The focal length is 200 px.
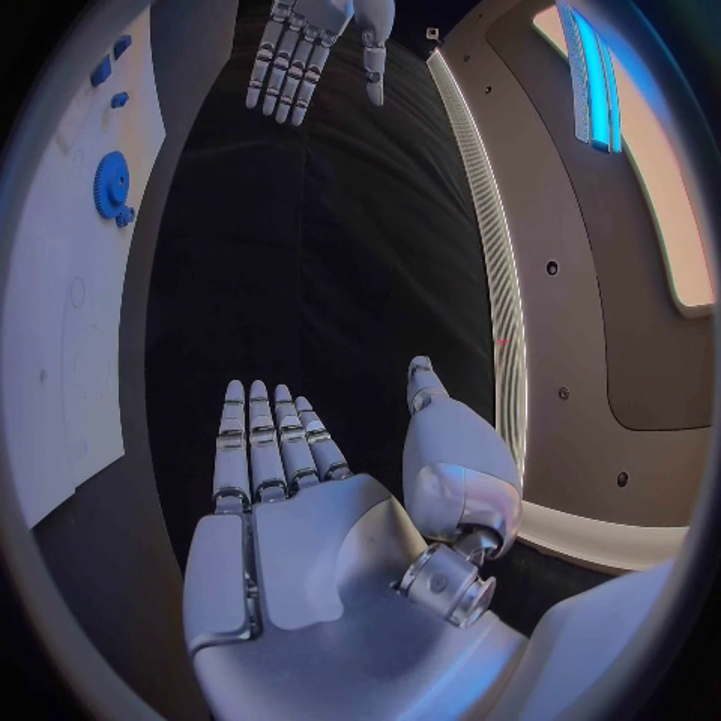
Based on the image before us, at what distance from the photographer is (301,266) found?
606mm

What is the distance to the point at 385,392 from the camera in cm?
73.2

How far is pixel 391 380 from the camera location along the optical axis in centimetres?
75.0

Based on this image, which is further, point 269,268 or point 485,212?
point 485,212

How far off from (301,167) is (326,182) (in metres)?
0.111

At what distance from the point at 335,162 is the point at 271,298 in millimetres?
568

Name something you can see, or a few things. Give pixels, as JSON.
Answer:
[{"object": "gear", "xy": [113, 184]}, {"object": "board", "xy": [60, 301]}]

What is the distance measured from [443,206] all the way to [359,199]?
66.4cm

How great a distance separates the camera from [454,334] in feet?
3.204

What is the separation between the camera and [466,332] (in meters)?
1.039

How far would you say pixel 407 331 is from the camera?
81.2 centimetres

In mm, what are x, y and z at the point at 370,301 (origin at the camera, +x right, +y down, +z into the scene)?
(52, -172, 730)

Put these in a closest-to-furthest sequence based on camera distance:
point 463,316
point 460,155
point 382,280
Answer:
point 382,280 < point 463,316 < point 460,155

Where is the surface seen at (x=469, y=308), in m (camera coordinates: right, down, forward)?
(0.671, -0.242, 1.078)

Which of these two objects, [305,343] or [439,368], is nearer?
[305,343]

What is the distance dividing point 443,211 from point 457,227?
0.138 meters

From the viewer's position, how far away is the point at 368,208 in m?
0.765

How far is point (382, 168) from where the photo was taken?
83.2cm
